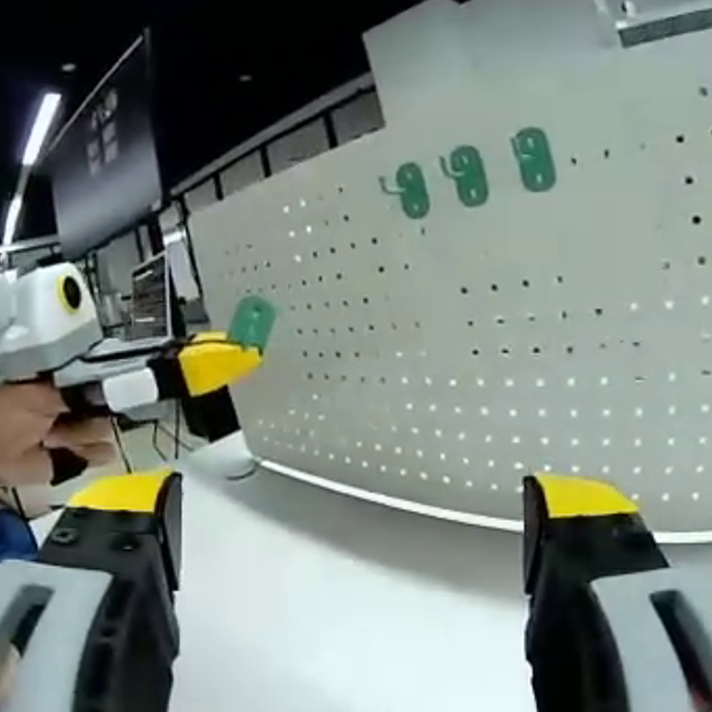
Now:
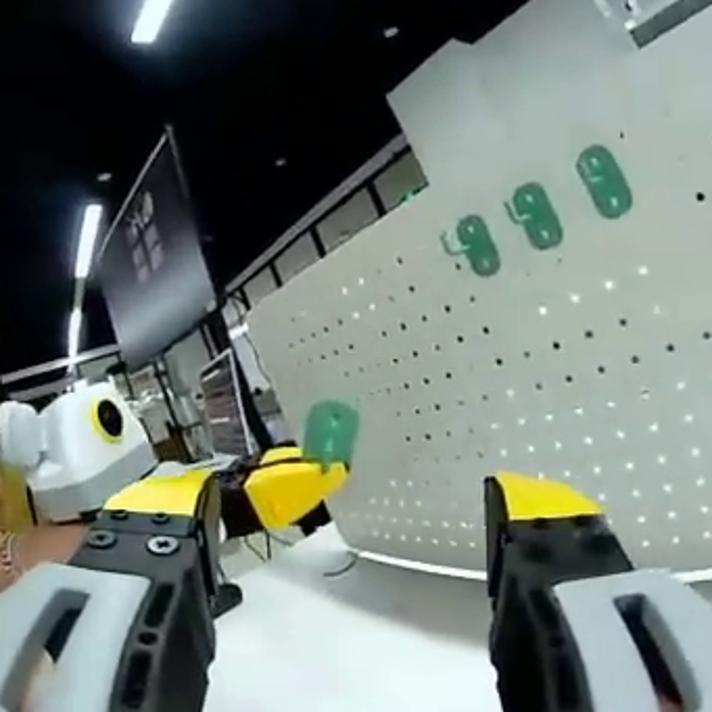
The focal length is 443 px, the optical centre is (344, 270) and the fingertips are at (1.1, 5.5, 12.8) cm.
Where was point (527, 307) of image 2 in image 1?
[445, 253]
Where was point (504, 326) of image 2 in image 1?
[422, 266]
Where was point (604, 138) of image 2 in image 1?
[543, 123]
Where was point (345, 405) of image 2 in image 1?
[268, 303]
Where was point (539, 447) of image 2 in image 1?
[436, 381]
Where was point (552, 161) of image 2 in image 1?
[492, 131]
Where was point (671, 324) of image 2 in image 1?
[572, 295]
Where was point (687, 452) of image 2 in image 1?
[567, 411]
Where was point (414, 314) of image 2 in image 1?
[344, 241]
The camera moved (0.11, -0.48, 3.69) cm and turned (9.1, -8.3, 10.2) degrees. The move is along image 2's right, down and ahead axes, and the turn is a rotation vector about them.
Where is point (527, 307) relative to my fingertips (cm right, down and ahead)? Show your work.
In image 1: (445, 253)
Lens distortion: too large to triangulate
Depth by eye ≈ 28.7 cm
Right of the camera ≈ 12.6 cm
Down from the camera ≈ 2.6 cm
Offset = (right, down, depth) - fingertips = (12.6, 2.6, 28.7) - (1.1, 5.5, 12.8) = (11.5, -2.9, 15.9) cm
Between the fingers? no
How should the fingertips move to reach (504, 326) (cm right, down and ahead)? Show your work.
In image 1: (422, 266)
Lens distortion: too large to triangulate
Depth by eye ≈ 30.4 cm
Right of the camera ≈ 11.6 cm
Down from the camera ≈ 4.1 cm
Offset = (right, down, depth) - fingertips = (11.6, 4.1, 30.4) - (1.1, 5.5, 12.8) = (10.5, -1.4, 17.6) cm
Between the fingers? no
